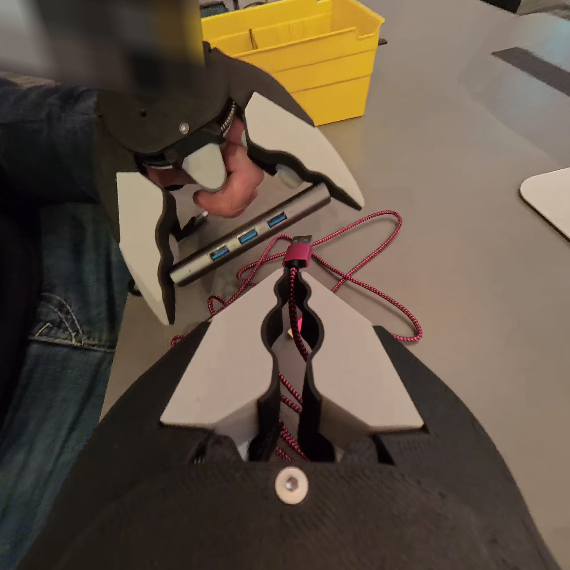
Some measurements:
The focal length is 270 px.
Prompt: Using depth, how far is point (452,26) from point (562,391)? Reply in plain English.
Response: Somewhere around 0.751 metres.

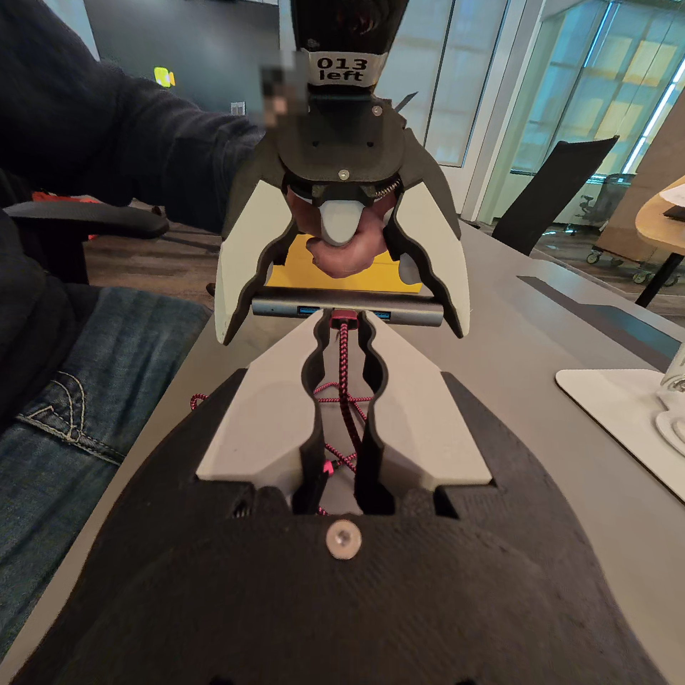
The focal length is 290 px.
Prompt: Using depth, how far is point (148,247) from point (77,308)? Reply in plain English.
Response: Somewhere around 2.722 metres.

